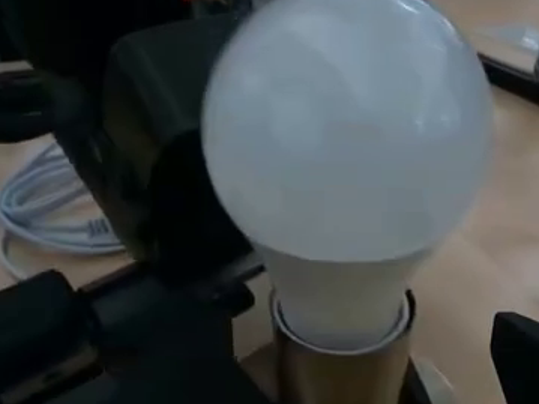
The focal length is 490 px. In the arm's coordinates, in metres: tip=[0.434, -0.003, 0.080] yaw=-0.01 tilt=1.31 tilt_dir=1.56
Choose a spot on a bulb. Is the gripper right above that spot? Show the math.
Bulb: at (347, 105)
Going straight down, the gripper lands at: (358, 328)
Offset right in the image ≈ -0.003 m
Offset up in the image ≈ 0.006 m
Image right, in the arm's axes = (cos(yaw), sin(yaw)) = (cos(-0.01), sin(-0.01)) = (1.000, -0.010)
Image up, in the arm's axes = (-sin(yaw), cos(yaw)) = (0.010, 1.000)
Move = offset right × image right + offset up × image up = -0.003 × (1.000, -0.010) + 0.006 × (0.010, 1.000) = (-0.003, 0.006) m
Target = tip + move = (0.434, -0.003) + (-0.003, 0.006) = (0.431, 0.003) m
Length of the move = √((-0.003)² + 0.006²) = 0.007 m
Lined up (within 0.02 m)? 0.007 < 0.02, so yes
